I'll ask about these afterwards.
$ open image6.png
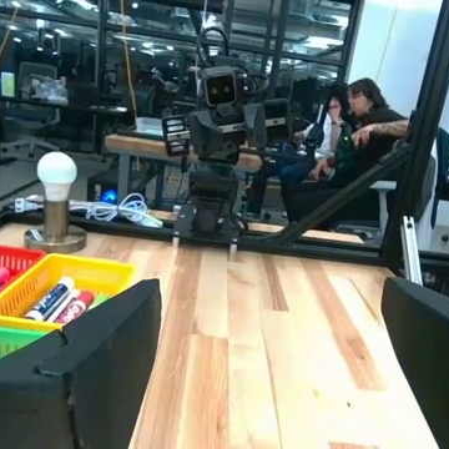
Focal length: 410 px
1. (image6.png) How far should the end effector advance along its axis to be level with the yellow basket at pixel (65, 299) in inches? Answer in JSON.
{"estimate_in": 12.6}
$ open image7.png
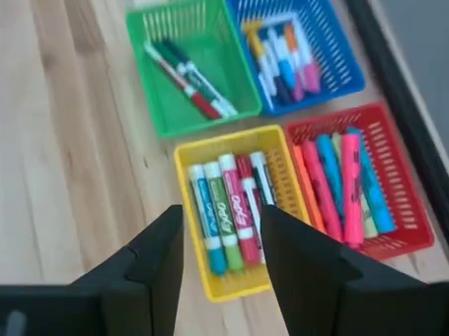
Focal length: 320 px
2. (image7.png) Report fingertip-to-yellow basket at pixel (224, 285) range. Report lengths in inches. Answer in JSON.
{"estimate_in": 8.9}
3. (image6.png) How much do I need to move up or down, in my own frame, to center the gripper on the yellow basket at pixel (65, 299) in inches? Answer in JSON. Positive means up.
{"up_in": -7.3}
